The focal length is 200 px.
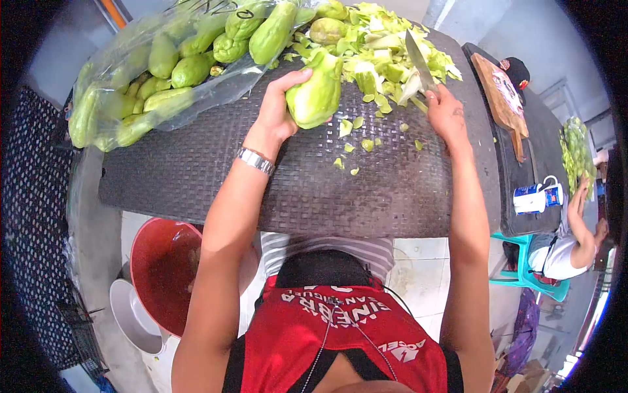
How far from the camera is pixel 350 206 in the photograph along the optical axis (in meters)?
0.372

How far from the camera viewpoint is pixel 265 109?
286 millimetres

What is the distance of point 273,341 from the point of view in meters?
0.182

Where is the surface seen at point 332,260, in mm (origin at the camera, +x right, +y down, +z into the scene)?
(51, 169, 502)

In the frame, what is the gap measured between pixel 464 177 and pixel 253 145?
35.4 centimetres

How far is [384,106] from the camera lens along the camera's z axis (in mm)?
399

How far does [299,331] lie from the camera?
0.667ft

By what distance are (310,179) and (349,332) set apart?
0.269m

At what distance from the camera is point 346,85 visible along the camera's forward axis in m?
0.405

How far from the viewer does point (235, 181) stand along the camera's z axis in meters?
0.299

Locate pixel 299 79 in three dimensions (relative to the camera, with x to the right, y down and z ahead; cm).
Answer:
(-2.0, -17.1, 26.6)

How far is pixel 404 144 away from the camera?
1.288 feet

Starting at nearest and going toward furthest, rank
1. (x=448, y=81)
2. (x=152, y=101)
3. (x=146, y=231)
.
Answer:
1. (x=152, y=101)
2. (x=448, y=81)
3. (x=146, y=231)

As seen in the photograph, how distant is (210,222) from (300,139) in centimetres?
22.8

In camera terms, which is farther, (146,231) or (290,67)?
(146,231)

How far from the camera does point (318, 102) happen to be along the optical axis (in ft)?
0.896

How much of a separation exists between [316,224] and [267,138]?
0.173 meters

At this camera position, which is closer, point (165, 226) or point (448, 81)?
point (448, 81)

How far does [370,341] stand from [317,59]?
1.388 feet

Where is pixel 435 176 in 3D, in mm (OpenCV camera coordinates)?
(267, -42, 383)

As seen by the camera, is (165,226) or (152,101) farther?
(165,226)

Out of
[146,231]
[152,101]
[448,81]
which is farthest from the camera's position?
[146,231]

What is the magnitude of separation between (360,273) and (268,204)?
0.974ft
